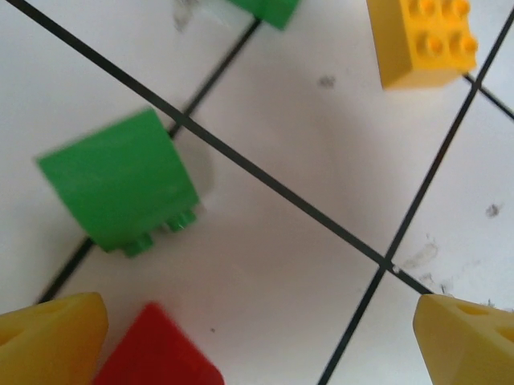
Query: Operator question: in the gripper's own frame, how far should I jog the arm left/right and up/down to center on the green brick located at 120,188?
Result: 3.8cm left, 3.6cm up.
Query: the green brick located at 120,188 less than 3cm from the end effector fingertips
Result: No.
